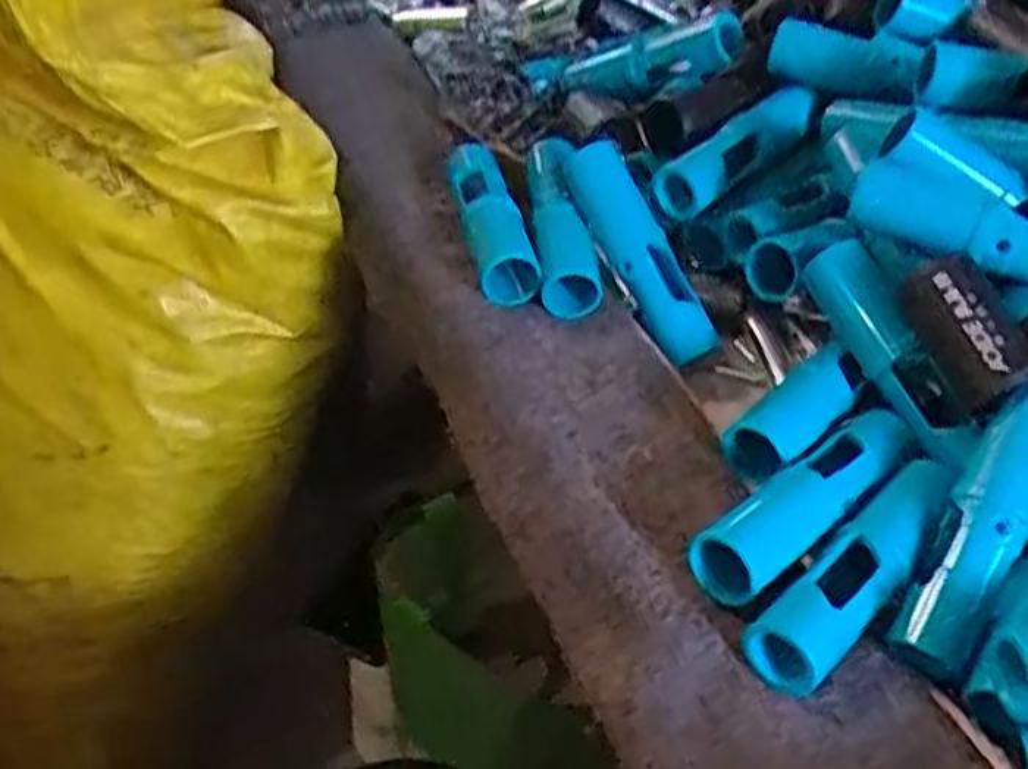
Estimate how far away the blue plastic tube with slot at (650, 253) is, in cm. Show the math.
Edge pixels: (580, 147), (698, 360)
Actual size ≈ 12.1 cm
Apparent size = sqrt((698 - 580)^2 + (360 - 147)^2) = 244 px
Focal length ≈ 1050 px
Depth = focal length * actual size / apparent size = 1050 * 12.1 / 244 = 52.1 cm
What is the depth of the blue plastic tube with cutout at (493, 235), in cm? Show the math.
Edge pixels: (465, 143), (520, 305)
Actual size ≈ 9.1 cm
Apparent size = sqrt((520 - 465)^2 + (305 - 143)^2) = 171 px
Depth = focal length * actual size / apparent size = 1050 * 9.1 / 171 = 55.9 cm
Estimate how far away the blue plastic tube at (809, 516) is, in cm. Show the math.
Edge pixels: (701, 587), (906, 426)
Actual size ≈ 10.3 cm
Apparent size = sqrt((906 - 701)^2 + (587 - 426)^2) = 261 px
Depth = focal length * actual size / apparent size = 1050 * 10.3 / 261 = 41.4 cm
